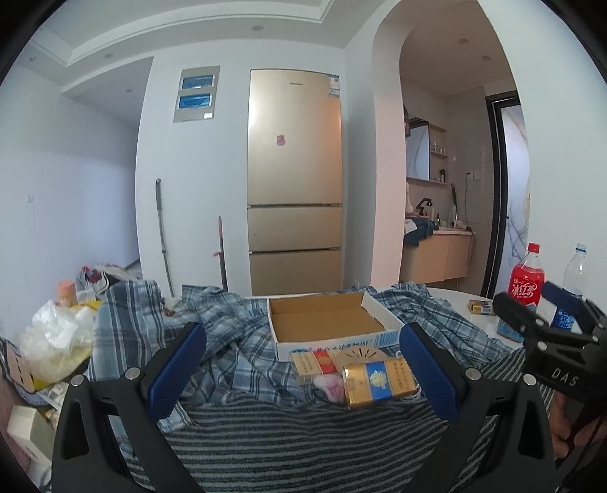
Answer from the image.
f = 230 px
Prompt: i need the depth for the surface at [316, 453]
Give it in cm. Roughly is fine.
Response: 16

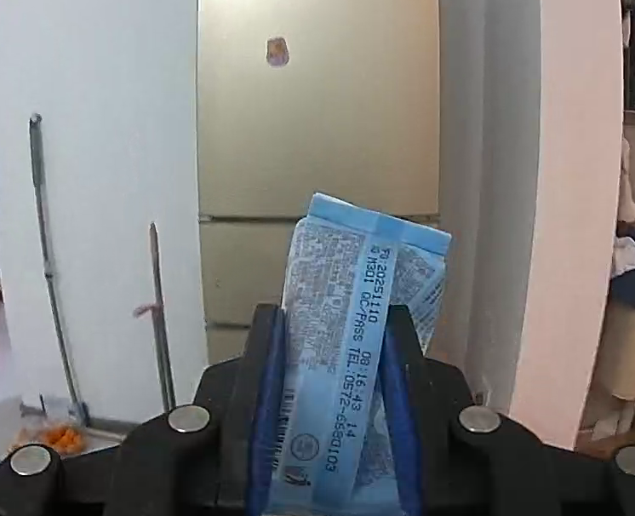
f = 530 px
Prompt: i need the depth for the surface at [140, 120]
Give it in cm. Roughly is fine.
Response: 156

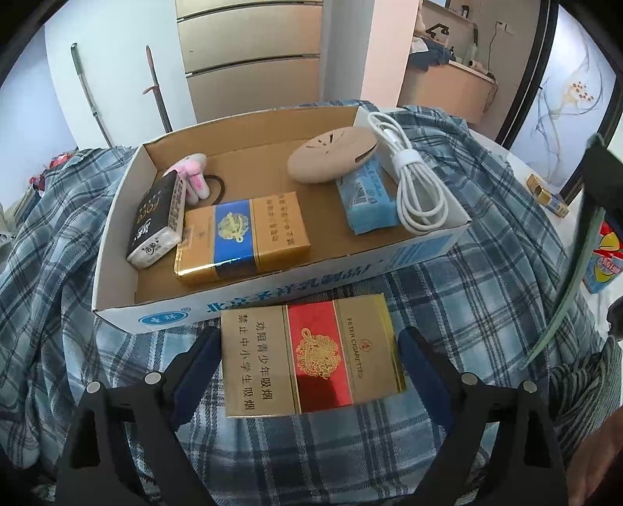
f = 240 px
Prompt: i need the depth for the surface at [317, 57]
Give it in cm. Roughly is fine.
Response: 68

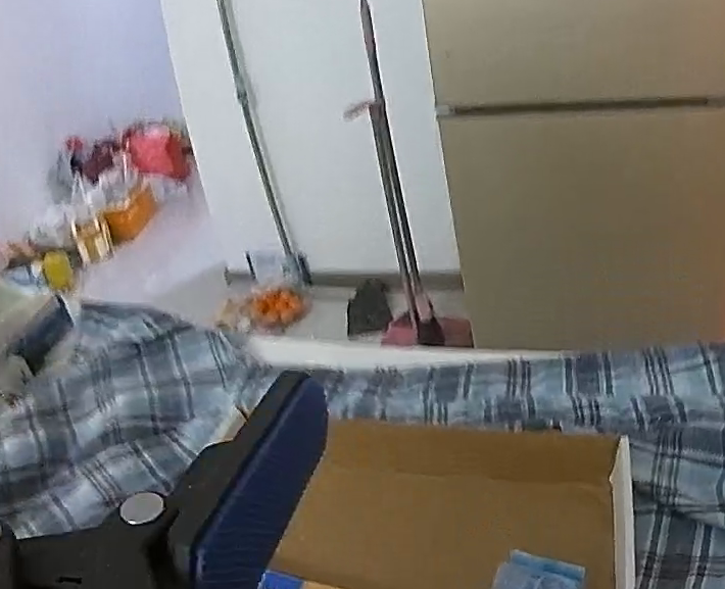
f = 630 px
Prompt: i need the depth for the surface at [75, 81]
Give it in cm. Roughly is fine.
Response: 288

